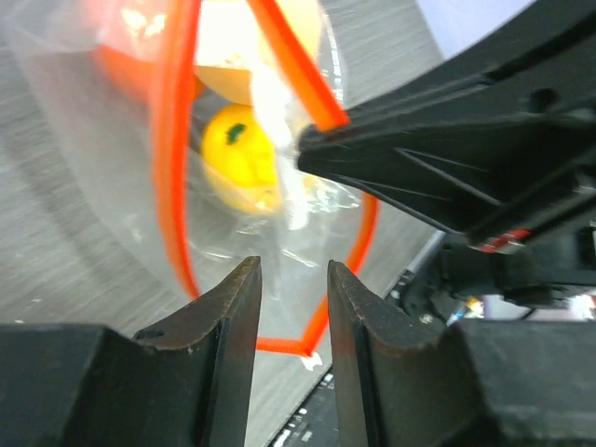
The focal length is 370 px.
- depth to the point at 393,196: 15 centimeters
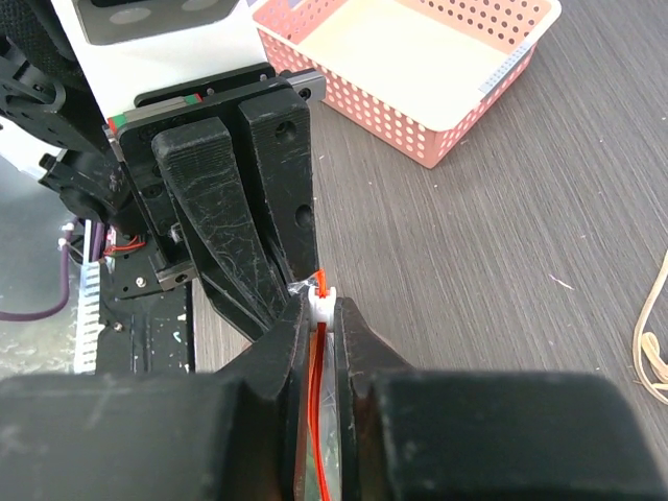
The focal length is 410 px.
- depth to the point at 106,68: 12 centimeters
